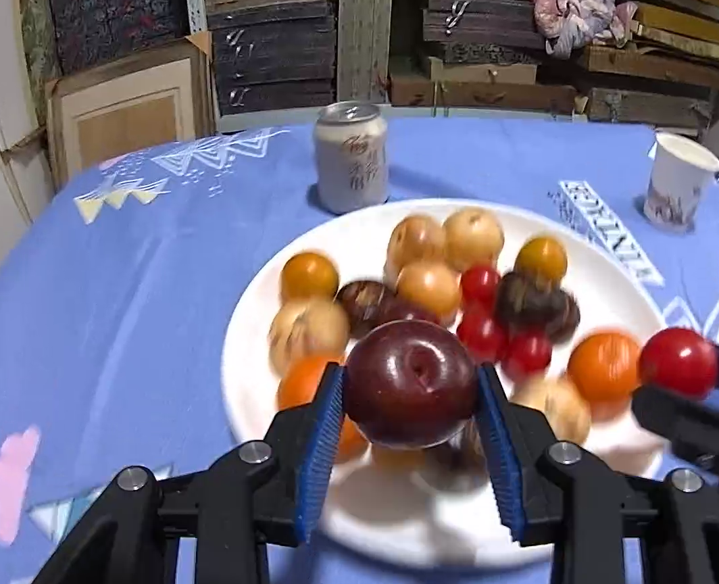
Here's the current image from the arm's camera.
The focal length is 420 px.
### Compute the depth of the surface at 485,77 in camera coordinates.
113.7cm

### Say whether the surface at 80,459 sits closer to the lens than the paper cup does. True or false? Answer "skip" if you can't see it.
true

### In terms of depth, which comes first from the camera: the drink can or the surface at 185,506? Answer "skip" if you can't see it.
the surface at 185,506

### Tell me the distance between the camera and the surface at 642,489.
6.3cm

### Locate a red tomato and estimate the distance from the camera (cm). Answer "skip" if you can't see it.
678,358, 10.6cm

